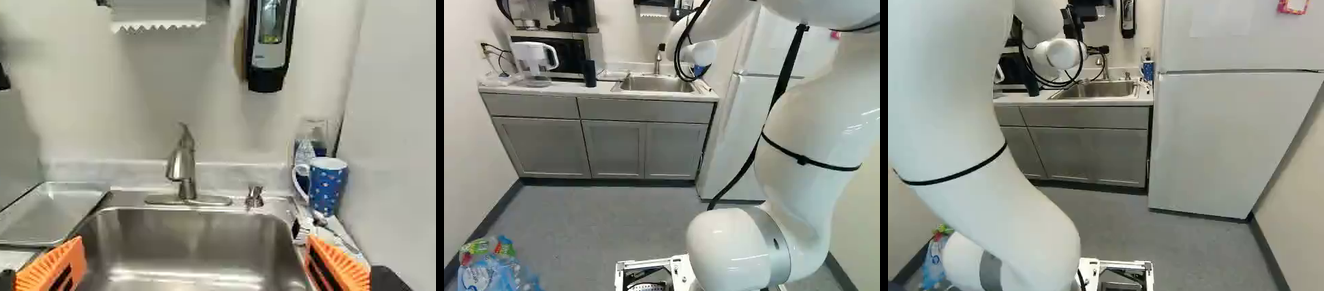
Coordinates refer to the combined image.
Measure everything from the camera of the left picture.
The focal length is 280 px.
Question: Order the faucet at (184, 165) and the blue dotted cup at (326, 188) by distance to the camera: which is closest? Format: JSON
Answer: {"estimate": "faucet"}

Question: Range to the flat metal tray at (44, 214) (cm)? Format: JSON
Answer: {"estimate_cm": 78}

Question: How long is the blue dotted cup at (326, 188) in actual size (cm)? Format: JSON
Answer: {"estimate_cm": 15}

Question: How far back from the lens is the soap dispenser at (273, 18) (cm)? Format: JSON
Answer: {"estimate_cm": 65}

